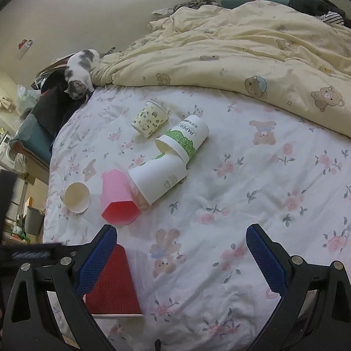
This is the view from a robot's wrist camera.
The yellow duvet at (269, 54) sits 313 millimeters from the camera.
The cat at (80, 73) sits 741 millimeters from the camera.
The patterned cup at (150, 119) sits 362 millimeters from the camera.
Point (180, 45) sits 549 millimeters from the camera.
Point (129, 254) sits 259 millimeters from the camera.
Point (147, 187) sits 247 millimeters from the camera.
